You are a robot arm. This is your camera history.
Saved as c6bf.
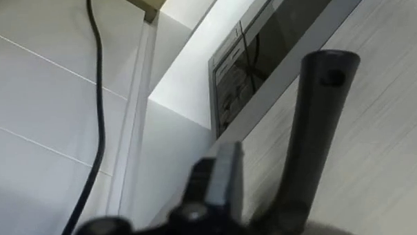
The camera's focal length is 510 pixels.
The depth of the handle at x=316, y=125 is 29.5 centimetres.
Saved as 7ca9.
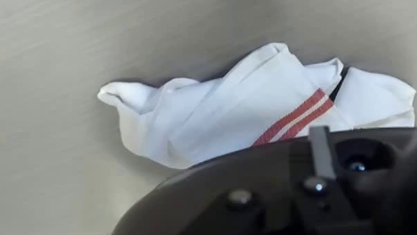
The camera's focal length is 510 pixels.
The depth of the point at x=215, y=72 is 50.0 centimetres.
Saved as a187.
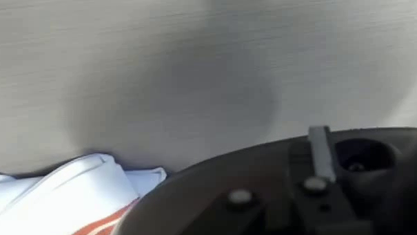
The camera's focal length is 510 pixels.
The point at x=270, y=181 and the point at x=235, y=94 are 27.2 centimetres apart.
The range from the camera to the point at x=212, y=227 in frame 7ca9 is 11.1 centimetres.
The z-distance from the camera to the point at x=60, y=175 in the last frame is 48.7 centimetres.
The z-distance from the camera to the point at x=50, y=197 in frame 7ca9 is 63.1 centimetres.
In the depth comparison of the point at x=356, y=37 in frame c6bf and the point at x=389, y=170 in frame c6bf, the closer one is the point at x=356, y=37 in frame c6bf.
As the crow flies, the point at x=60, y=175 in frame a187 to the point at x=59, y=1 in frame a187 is 21.0 centimetres.
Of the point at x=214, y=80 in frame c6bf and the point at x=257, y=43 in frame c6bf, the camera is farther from the point at x=214, y=80 in frame c6bf.
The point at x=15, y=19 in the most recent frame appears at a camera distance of 33.0 centimetres.
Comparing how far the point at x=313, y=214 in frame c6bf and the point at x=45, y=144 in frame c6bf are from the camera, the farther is the point at x=45, y=144 in frame c6bf.
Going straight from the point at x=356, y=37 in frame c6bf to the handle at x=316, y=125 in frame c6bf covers 9.6 centimetres.
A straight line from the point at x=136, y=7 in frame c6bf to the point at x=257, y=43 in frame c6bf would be 63.2 centimetres long.
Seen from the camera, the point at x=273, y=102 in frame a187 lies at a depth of 47.1 centimetres.
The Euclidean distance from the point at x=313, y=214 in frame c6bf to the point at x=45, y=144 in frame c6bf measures 38.5 centimetres.
